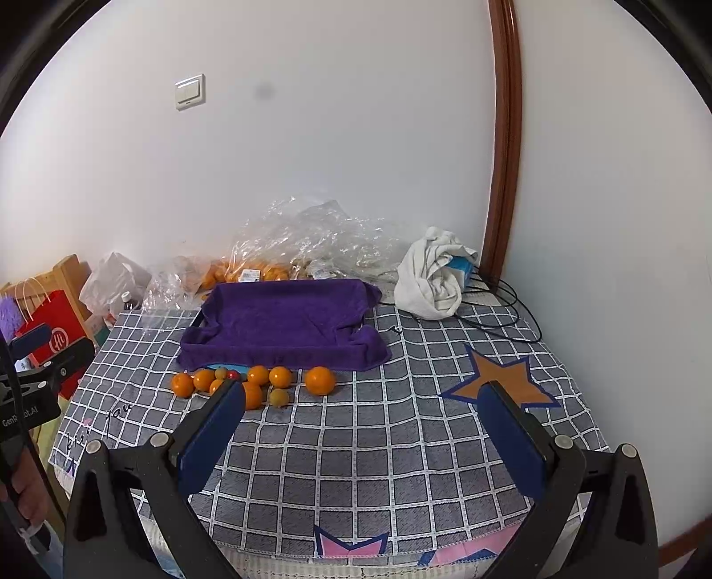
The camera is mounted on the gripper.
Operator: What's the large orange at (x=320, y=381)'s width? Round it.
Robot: 4 cm
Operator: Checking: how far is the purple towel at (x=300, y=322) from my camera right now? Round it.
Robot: 51 cm
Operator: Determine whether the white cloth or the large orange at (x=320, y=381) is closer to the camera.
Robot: The large orange
